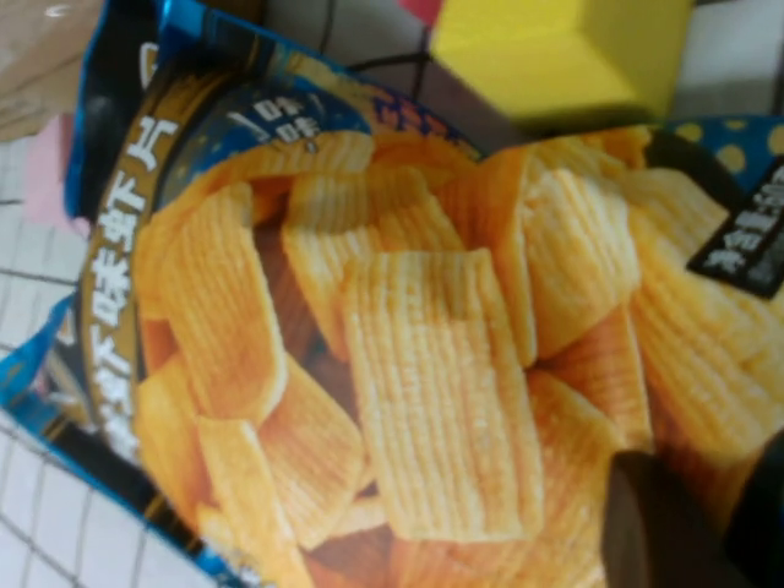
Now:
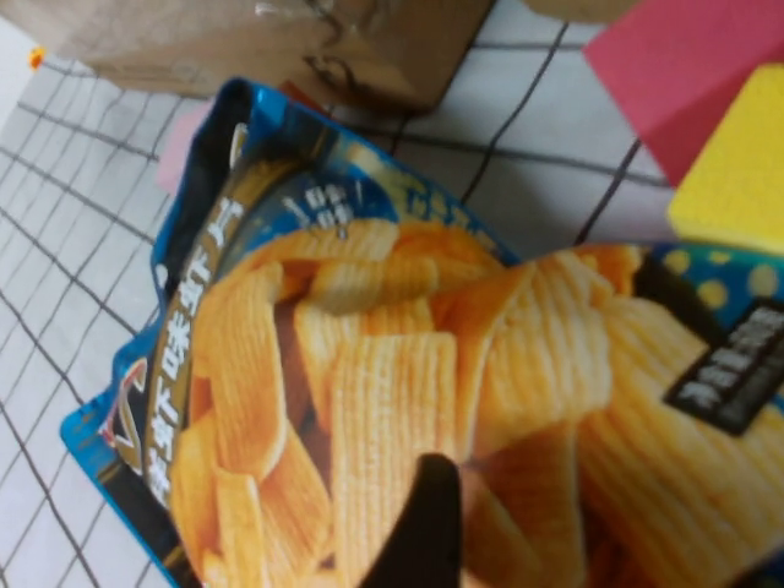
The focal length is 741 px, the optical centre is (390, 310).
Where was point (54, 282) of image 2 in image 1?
out of view
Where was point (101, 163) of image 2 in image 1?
out of view
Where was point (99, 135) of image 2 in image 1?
out of view
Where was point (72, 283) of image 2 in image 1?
out of view
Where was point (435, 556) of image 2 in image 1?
on the gripper
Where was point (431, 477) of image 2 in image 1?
on the gripper
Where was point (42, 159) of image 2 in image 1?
out of view
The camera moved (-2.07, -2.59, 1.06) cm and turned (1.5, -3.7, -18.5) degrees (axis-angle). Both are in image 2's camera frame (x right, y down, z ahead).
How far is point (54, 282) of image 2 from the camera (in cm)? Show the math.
In image 1: out of view, so can't triangulate
Estimated depth ≈ 40.2 cm
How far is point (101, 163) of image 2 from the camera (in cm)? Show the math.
In image 1: out of view, so can't triangulate
Estimated depth ≈ 43.0 cm
